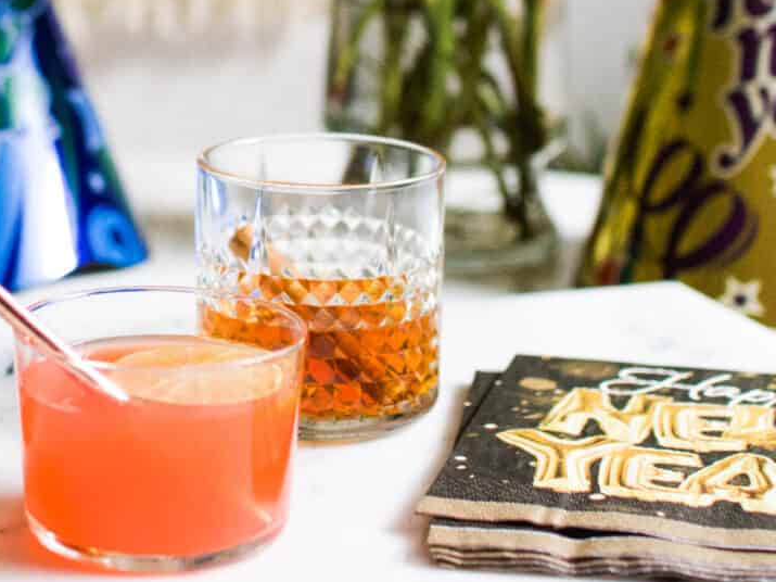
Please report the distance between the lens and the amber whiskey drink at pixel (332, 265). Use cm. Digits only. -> 82.9
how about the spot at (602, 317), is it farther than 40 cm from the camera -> yes
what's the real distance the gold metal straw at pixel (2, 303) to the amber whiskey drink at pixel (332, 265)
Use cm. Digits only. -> 15.8
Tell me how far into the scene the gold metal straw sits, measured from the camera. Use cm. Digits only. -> 70.6
